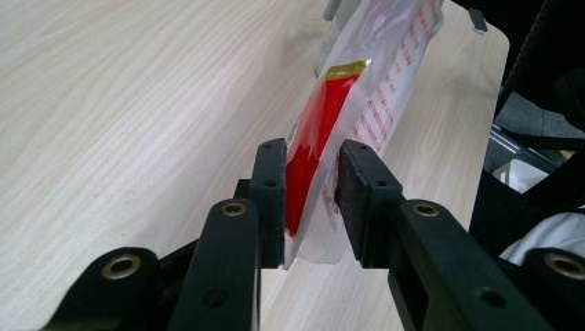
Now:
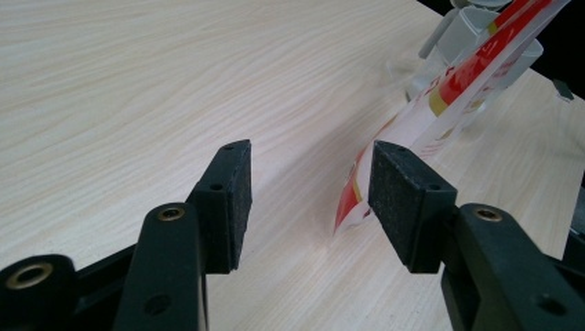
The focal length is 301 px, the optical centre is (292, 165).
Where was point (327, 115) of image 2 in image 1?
[226, 125]
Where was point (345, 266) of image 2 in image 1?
[264, 309]
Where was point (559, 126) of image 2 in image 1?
[473, 68]
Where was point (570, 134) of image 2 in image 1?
[482, 76]
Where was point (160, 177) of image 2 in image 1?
[32, 273]
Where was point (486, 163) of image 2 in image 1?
[402, 137]
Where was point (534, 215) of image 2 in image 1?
[447, 185]
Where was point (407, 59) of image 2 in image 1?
[314, 19]
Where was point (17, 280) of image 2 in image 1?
on the gripper
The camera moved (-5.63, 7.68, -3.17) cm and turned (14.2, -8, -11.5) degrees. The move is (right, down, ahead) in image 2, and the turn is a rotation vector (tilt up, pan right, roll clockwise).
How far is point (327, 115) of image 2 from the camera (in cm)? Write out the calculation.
Same point in image 1: (226, 125)
Lens distortion: small
Corrected for the turn = (226, 125) rotated by (-14.2, 8, 11.5) degrees = (271, 192)
Shift in y = 192 - 115 = 77 px
Pixels from centre = 192 - 165 = 27 px
Depth = (focal length * move down - pixels from centre * move ahead) / shift = (301 * 7.68 - 27 * (-3.17)) / 77 = (2311.68 - (-85.59)) / 77 = 2397.27 / 77 = 31.1 cm
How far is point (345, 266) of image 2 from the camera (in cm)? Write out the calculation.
Same point in image 1: (264, 309)
Lens distortion: small
Corrected for the turn = (264, 309) rotated by (-14.2, 8, 11.5) degrees = (264, 407)
Shift in y = 407 - 266 = 141 px
Pixels from centre = 407 - 165 = 242 px
Depth = (focal length * move down - pixels from centre * move ahead) / shift = (301 * 7.68 - 242 * (-3.17)) / 141 = (2311.68 - (-767.14)) / 141 = 3078.82 / 141 = 21.8 cm
